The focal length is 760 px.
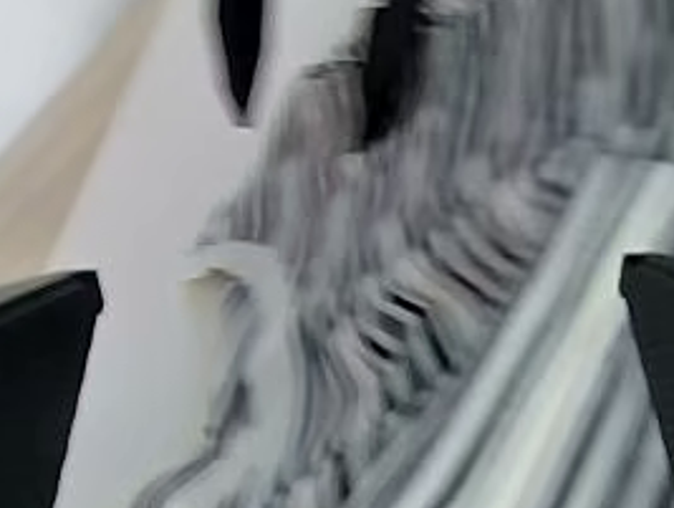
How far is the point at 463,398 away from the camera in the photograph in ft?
0.726

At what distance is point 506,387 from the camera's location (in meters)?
0.211

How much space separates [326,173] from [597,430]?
18.9 centimetres

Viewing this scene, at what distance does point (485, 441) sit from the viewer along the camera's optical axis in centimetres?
20.5

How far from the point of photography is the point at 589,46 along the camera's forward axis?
26.0 cm

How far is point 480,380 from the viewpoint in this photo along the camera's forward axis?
0.219 meters

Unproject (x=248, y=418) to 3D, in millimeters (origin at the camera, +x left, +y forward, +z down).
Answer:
(34, 295, 64)

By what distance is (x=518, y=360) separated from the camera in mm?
213

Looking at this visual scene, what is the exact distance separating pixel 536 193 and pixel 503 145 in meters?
0.029

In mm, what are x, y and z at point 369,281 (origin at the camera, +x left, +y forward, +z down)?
(-12, 283, 10)

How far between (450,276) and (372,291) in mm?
36

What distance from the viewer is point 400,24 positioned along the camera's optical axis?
0.896 ft

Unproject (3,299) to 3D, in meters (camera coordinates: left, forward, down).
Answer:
(0.036, 0.080, 0.005)

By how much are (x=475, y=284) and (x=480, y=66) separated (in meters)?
0.097

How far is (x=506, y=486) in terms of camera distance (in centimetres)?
19.4

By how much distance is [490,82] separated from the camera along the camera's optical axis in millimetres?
287
